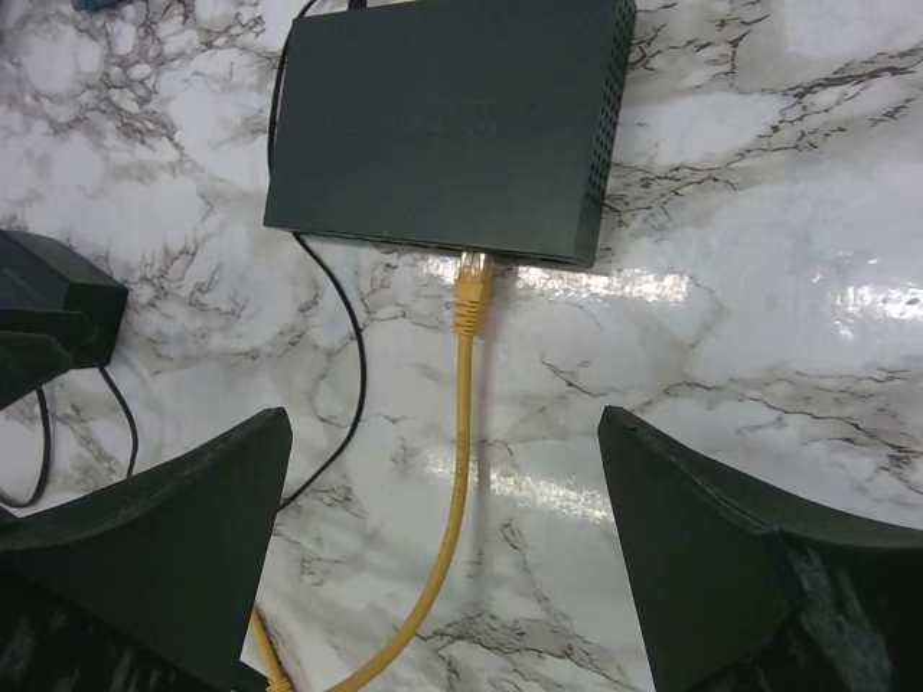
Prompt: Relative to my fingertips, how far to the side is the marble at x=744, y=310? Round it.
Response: 4 in to the right

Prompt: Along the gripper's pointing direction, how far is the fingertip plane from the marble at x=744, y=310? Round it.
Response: Roughly 2 in

